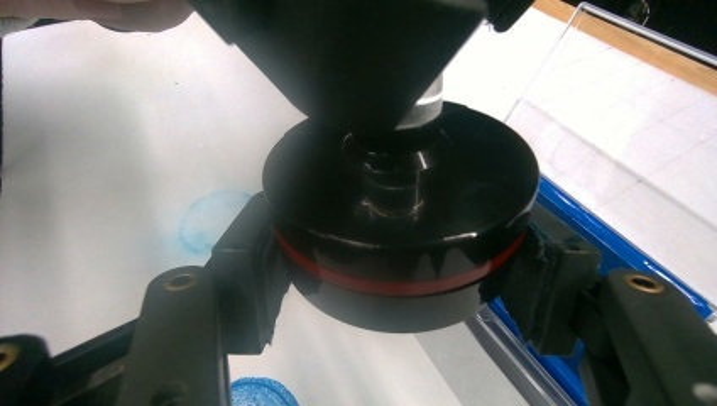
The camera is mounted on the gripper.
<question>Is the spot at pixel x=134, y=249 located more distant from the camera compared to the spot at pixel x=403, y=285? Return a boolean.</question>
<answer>true</answer>
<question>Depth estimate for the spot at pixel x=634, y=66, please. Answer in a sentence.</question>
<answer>As far as I can tell, the spot at pixel x=634, y=66 is 13.0 inches from the camera.</answer>
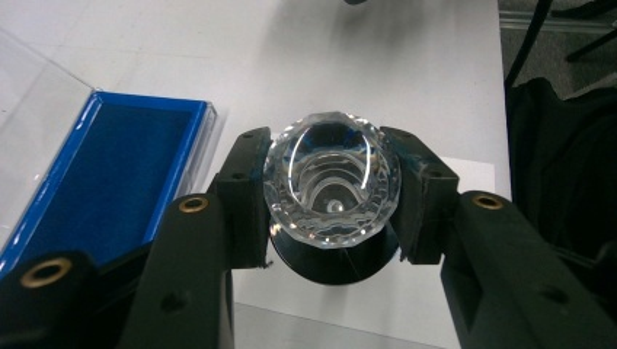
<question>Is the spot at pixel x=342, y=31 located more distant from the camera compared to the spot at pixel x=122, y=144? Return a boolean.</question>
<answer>true</answer>
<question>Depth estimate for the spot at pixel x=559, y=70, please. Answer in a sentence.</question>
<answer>As far as I can tell, the spot at pixel x=559, y=70 is 41.9 inches from the camera.</answer>
